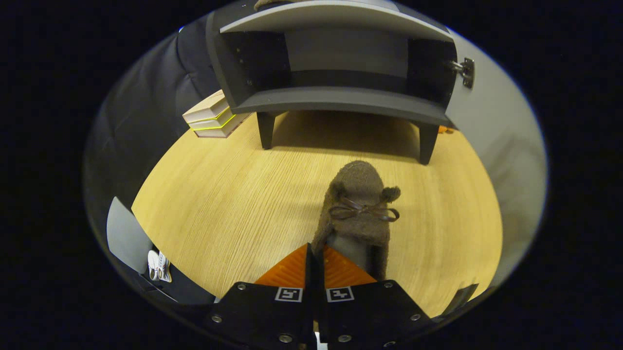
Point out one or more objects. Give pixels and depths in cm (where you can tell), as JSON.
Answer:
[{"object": "wooden table", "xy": [233, 204], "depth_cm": 22.1}, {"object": "brown fuzzy shoe", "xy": [357, 194]}, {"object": "metal hinge", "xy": [465, 73]}, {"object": "white sneaker", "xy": [159, 266]}, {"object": "dark grey shoe cabinet", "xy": [340, 99], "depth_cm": 17.3}]

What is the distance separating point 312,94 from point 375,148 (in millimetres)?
142

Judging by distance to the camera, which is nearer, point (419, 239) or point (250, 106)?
point (419, 239)

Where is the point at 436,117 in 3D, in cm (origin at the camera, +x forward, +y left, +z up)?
(14.3, -15.2, 9.3)

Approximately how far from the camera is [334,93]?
0.190m

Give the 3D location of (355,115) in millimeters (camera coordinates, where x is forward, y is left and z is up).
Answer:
(313, -86, 165)

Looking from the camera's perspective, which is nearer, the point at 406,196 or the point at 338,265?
the point at 338,265

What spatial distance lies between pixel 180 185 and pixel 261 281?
1.076ft

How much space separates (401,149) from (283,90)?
229mm

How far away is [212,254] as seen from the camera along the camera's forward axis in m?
0.174

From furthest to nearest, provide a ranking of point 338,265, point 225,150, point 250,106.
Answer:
point 225,150 → point 250,106 → point 338,265

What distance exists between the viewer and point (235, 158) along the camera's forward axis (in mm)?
281

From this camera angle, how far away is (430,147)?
0.646ft

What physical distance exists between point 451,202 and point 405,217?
0.311 feet

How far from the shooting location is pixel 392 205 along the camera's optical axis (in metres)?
0.189

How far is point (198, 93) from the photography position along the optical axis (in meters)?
0.540

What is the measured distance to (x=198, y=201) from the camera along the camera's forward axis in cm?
23.2

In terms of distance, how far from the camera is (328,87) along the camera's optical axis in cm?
20.9
